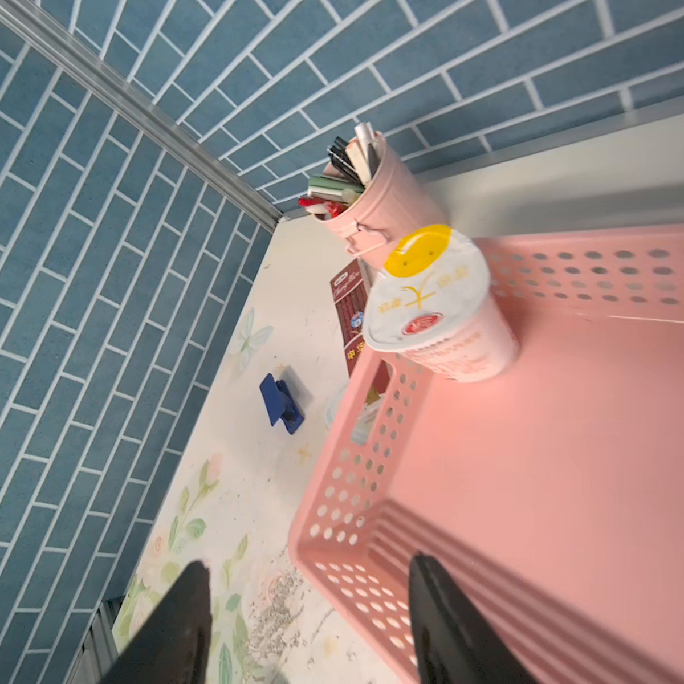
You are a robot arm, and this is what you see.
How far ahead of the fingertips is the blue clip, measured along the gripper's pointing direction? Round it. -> 13 inches
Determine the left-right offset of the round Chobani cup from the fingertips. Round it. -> 3 inches to the right
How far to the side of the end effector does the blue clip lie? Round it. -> 1 inch to the left
